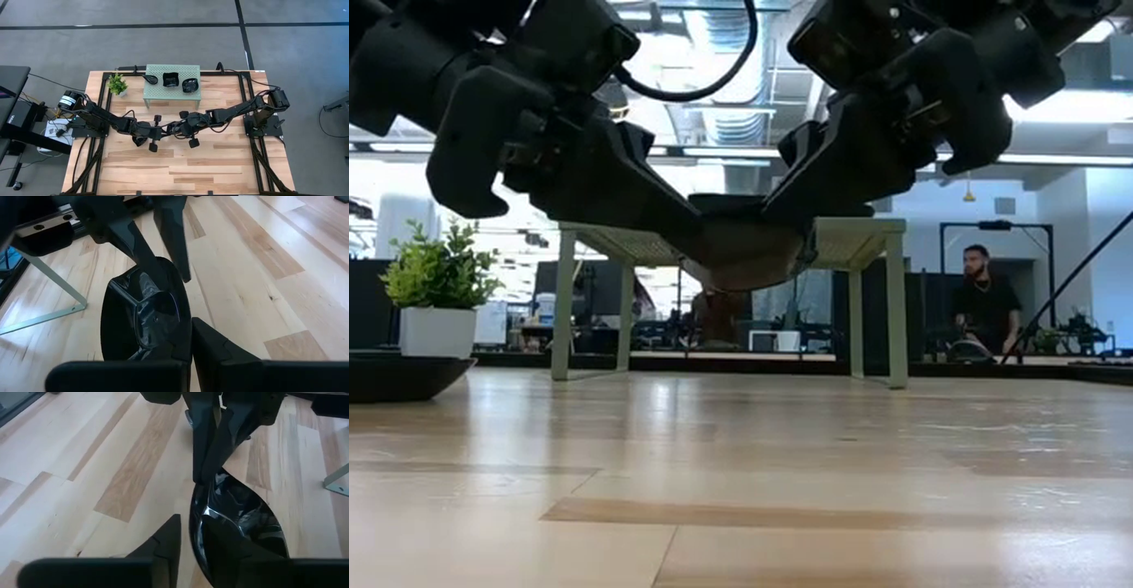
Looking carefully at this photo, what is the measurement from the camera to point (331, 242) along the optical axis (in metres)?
0.238

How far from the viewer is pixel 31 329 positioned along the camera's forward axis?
31.8 cm

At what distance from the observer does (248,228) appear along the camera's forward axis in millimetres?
313

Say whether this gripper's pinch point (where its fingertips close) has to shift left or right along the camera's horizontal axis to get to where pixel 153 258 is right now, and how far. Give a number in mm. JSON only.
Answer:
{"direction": "left", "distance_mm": 26}

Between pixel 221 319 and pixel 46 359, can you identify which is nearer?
pixel 221 319

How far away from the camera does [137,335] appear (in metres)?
0.132

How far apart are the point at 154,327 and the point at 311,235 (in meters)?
0.277

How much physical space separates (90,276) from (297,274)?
0.366 m

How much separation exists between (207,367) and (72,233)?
15.8 centimetres

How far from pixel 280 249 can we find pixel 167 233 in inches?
8.10

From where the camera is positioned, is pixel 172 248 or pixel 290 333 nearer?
pixel 172 248

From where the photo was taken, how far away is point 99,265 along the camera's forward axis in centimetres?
39.0

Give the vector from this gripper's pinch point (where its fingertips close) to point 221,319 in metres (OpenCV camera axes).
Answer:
(0.045, 0.010, 0.106)

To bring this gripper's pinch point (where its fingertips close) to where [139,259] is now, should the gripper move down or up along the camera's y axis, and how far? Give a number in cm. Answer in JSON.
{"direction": "up", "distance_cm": 4.4}

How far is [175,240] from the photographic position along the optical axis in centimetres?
12.6

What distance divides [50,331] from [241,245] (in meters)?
0.354

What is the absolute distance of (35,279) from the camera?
1.447 feet

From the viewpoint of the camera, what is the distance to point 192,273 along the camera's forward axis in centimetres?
28.3

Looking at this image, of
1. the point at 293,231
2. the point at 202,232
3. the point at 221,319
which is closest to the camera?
the point at 221,319

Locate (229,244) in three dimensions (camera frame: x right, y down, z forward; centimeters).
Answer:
(9.1, -8.7, 30.0)

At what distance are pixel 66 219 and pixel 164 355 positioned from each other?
131 mm

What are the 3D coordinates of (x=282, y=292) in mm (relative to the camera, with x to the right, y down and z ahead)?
(129, -4, 213)

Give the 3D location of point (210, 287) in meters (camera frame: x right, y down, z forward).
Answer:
(0.049, -0.011, 0.252)

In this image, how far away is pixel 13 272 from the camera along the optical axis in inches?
19.05

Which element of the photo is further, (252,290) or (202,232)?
(202,232)

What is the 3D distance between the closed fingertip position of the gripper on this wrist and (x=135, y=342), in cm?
4.9

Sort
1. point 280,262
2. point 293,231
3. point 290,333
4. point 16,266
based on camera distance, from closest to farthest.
point 290,333 → point 280,262 → point 293,231 → point 16,266
